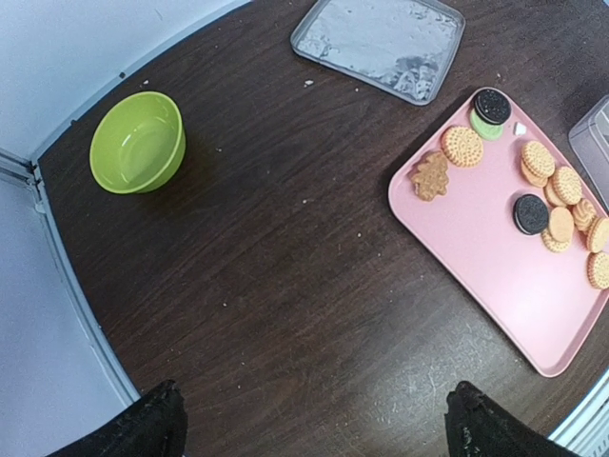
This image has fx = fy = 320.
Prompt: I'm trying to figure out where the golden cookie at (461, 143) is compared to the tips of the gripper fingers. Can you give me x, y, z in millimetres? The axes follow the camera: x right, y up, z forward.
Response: (160, 156, 217)

